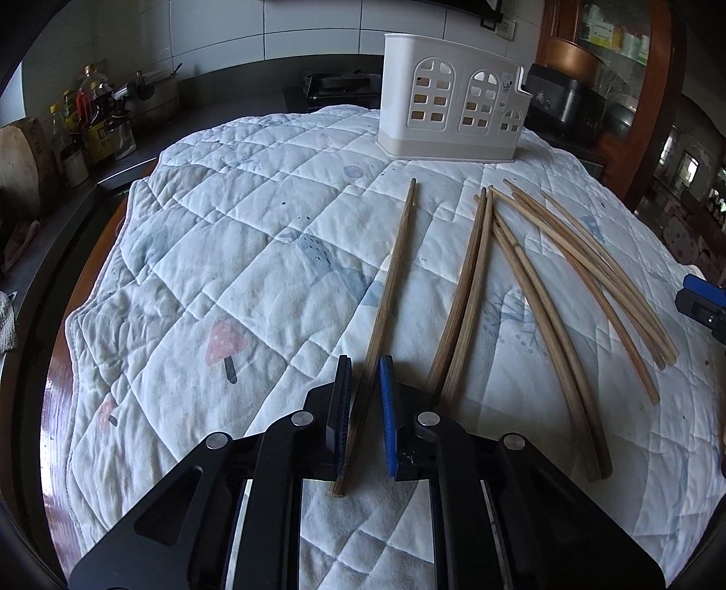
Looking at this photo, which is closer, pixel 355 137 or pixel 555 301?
pixel 555 301

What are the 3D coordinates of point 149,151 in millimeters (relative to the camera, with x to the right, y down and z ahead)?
(-462, -304, 404)

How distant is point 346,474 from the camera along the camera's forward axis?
0.316 feet

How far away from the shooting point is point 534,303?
15.3 centimetres

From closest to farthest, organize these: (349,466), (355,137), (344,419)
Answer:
(344,419), (349,466), (355,137)

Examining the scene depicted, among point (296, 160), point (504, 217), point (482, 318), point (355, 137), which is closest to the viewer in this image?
point (482, 318)

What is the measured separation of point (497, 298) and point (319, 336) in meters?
0.108

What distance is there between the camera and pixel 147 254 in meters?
0.174

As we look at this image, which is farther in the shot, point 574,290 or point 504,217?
point 504,217

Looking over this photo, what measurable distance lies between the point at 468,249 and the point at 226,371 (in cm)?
16.6

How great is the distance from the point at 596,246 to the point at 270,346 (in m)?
0.302

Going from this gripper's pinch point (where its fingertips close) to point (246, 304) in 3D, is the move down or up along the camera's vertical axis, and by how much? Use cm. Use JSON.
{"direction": "up", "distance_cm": 2.9}

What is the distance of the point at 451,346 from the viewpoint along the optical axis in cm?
13.4

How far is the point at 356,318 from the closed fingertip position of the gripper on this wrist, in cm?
2.7

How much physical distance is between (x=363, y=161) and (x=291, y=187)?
0.279 feet

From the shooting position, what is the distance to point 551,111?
2.152ft

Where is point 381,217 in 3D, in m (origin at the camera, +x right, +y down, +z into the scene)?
(0.011, -0.057, 0.204)

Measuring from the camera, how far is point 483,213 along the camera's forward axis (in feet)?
0.687

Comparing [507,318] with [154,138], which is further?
[154,138]

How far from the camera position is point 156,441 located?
93 millimetres

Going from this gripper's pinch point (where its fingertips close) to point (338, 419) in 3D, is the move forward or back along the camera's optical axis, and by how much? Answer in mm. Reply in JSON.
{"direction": "back", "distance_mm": 57}

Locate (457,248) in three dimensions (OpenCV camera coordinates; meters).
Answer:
(0.063, -0.031, 0.186)

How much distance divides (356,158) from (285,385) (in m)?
0.242

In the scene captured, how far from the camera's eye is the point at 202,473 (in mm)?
48

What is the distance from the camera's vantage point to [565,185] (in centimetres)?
30.1

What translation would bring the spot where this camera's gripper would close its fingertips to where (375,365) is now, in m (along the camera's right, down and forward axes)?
(0.004, -0.002, -0.003)

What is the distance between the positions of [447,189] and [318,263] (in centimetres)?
14.9
